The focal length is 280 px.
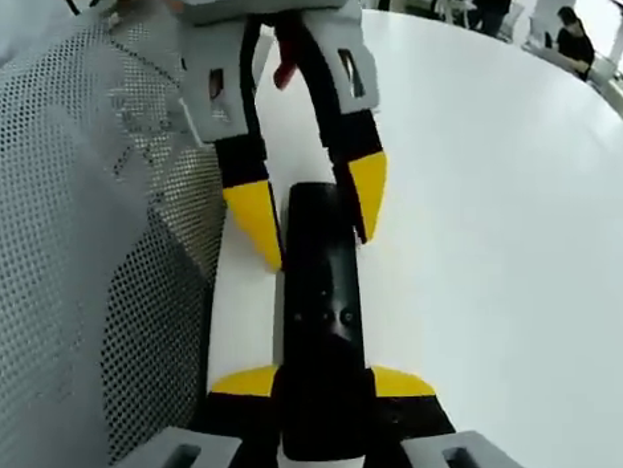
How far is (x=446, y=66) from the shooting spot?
32.9cm

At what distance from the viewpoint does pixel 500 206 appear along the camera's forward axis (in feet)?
0.588

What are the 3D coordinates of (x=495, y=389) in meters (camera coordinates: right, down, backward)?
(0.098, 0.085, -0.110)

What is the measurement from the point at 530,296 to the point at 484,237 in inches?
2.08

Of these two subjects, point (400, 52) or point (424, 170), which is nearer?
point (424, 170)

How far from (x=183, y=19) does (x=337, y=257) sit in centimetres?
13.9

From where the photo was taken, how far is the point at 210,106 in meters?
0.111

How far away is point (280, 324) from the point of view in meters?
0.135

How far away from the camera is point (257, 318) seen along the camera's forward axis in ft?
0.448

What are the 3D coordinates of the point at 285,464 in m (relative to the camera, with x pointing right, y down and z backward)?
(-0.013, 0.106, -0.096)

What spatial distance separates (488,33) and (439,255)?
238.4cm

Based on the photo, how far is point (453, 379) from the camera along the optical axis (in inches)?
4.57

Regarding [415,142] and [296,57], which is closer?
[296,57]

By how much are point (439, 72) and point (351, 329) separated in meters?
0.366

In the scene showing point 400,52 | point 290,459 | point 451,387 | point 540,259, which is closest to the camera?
point 290,459

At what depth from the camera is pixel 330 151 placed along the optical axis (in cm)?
14.1

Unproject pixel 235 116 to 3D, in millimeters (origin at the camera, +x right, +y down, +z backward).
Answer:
(-35, -53, -116)

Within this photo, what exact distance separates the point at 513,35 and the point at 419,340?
3.294 meters

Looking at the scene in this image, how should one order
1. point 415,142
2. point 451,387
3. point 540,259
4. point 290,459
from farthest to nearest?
point 415,142, point 540,259, point 451,387, point 290,459

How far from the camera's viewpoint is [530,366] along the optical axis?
4.48 inches

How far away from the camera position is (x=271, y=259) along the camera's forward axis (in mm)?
144

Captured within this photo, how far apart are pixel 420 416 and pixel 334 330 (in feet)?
0.189

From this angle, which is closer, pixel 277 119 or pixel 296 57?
pixel 296 57
